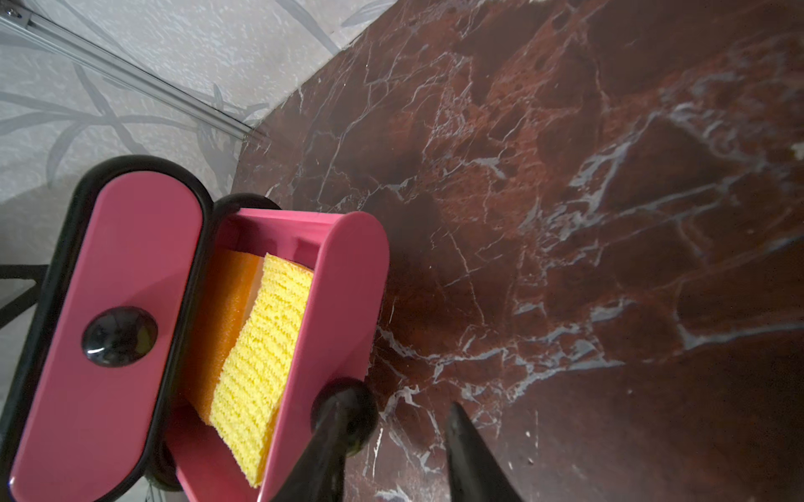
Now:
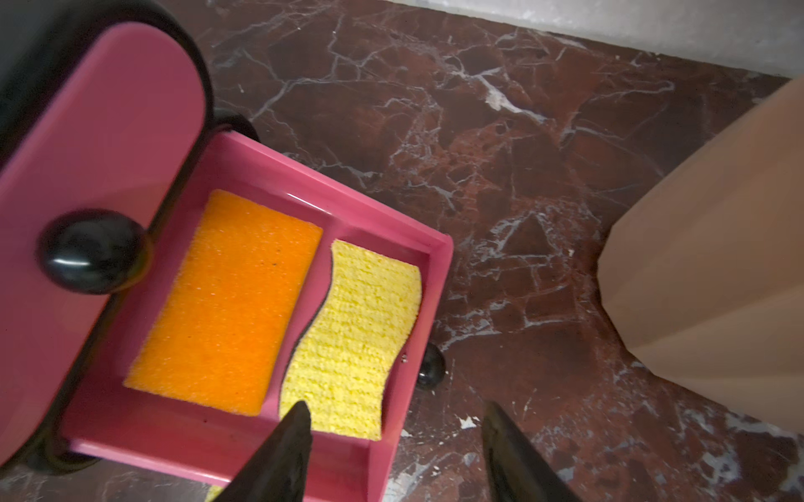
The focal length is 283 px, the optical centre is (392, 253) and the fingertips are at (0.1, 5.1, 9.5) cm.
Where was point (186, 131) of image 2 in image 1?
[188, 228]
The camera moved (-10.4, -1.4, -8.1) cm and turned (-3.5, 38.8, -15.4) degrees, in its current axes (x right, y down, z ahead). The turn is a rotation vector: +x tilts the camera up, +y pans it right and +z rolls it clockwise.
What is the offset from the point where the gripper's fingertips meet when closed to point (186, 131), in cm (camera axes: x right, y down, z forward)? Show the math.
In image 1: (188, 228)
Lens distortion: small
Without the rotation = (188, 228) rotated by (3.5, -38.8, 15.4) degrees = (-572, -82)
Shift in x = -572 - 186 = -758 px
Pixels from centre = -572 - 392 = -964 px
Depth = (focal length * move right - pixels from centre * move ahead) / shift = (283 * (-10.4) - (-964) * (-8.1)) / (-758) = (-2943.2 - 7808.4) / (-758) = -10751.6 / (-758) = 14.2 cm
Right of the camera ≈ -10.4 cm
Down from the camera ≈ -5.7 cm
From the fingertips = (right, down, depth) - fingertips = (-10.4, -5.7, 14.2) - (0.1, 5.1, 9.5) = (-10.5, -10.8, 4.7) cm
Would the fingertips close on that exact spot? no
